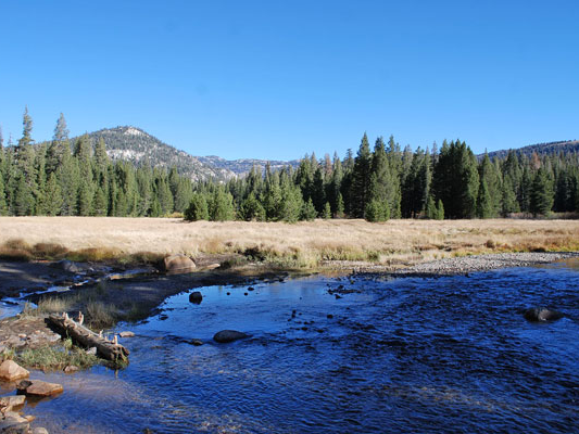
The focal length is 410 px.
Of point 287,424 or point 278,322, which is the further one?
point 278,322

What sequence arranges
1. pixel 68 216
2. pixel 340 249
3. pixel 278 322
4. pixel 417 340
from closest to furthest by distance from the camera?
pixel 417 340 < pixel 278 322 < pixel 340 249 < pixel 68 216

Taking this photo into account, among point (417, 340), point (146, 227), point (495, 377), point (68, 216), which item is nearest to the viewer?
point (495, 377)

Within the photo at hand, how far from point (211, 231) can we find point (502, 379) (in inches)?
1324

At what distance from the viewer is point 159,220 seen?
254ft

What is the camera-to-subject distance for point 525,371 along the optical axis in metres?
8.84

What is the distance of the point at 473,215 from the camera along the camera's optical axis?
68.6 meters

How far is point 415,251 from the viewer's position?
31362 millimetres

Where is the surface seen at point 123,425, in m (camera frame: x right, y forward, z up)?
(-2.64, 6.47, -3.32)

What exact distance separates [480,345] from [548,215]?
259 ft

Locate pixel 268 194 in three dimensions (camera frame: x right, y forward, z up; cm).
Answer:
(-333, 6596, 357)

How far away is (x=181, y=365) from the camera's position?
921 centimetres

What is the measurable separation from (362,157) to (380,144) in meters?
5.38

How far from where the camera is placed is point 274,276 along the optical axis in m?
22.3

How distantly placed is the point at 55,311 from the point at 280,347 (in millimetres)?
7598

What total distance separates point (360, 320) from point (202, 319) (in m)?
5.07

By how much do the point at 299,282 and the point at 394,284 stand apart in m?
4.51

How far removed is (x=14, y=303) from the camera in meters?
14.9

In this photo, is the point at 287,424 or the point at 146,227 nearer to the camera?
the point at 287,424

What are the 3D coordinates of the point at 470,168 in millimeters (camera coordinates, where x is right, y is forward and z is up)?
(30112, 68639, 8014)

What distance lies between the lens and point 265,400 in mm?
7552

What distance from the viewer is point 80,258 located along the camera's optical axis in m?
25.8

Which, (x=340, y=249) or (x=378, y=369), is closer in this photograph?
(x=378, y=369)
